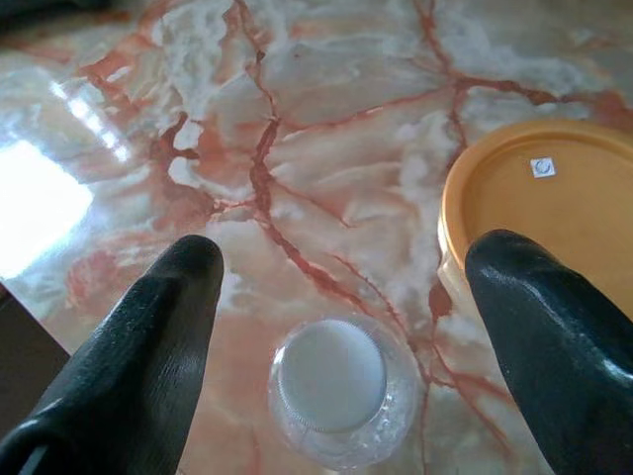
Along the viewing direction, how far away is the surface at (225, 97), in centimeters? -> The depth is 34.8 cm.
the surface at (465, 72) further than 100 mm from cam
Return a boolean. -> True
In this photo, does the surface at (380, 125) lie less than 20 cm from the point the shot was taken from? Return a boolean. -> False
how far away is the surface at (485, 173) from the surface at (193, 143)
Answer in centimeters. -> Somewhere around 22.4 cm.
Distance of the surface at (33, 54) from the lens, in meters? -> That's 0.404 m.
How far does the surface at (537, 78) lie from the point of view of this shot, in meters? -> Approximately 0.325 m.
